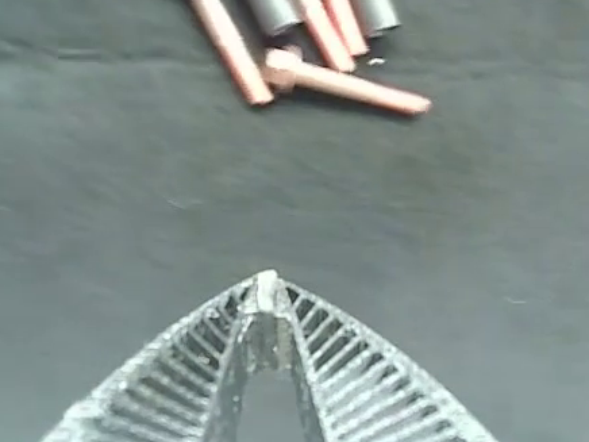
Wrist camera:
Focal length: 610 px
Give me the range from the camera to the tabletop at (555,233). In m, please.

0.289 m

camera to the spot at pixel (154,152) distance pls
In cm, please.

25.5 cm

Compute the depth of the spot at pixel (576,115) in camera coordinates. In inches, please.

11.5 in

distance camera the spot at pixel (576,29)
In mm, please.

294 mm

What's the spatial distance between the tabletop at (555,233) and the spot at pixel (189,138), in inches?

7.0 in

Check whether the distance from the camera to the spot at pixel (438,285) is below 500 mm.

yep

